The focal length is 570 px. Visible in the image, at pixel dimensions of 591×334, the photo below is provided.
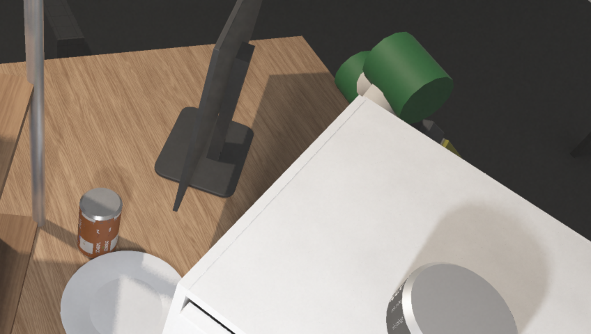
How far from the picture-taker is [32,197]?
0.942m

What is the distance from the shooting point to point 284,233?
42.2 cm

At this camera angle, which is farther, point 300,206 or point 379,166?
point 379,166

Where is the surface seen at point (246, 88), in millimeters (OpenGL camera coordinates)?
(-120, 192, -1405)

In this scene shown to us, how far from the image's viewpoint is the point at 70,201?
1.048m

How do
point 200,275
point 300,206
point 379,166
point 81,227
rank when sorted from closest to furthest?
1. point 200,275
2. point 300,206
3. point 379,166
4. point 81,227

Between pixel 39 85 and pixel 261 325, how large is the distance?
0.553m

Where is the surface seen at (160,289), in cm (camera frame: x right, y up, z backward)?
(-23.0, -21.0, -98.0)

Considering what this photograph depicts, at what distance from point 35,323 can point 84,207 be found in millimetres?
192

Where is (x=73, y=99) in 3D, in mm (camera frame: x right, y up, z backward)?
(-468, 142, -1211)

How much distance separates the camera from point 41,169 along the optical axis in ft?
2.922

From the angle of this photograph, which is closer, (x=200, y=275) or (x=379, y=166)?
(x=200, y=275)

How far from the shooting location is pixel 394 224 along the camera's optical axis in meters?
0.462

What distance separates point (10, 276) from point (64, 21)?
130.7cm

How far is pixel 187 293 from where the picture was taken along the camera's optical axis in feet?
1.219

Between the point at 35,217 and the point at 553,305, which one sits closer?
the point at 553,305

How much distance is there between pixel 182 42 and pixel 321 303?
242.1 centimetres

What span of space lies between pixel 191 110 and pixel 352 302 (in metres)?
0.950

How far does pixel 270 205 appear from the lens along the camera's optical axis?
43.6cm

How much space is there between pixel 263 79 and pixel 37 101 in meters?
0.727

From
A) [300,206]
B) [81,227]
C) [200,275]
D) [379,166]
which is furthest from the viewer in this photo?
[81,227]

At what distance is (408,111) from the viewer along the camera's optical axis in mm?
811

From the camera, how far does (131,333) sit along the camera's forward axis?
918mm
